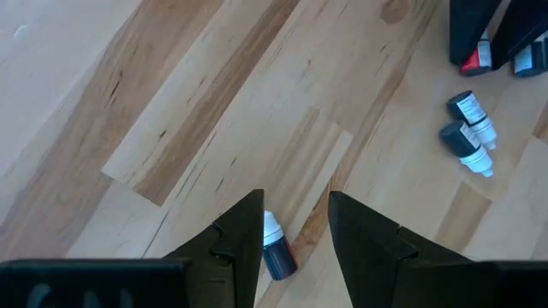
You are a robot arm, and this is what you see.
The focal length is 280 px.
How far should the end effector advance along its axis to be level with the dark blue bottle near (275, 248)?
A: 48 mm
B: 76 mm
C: 121 mm
D: 30 mm
Answer: A
side-to-side offset of the dark blue bottle near (275, 248) from fingertips
Answer: left: 10 mm
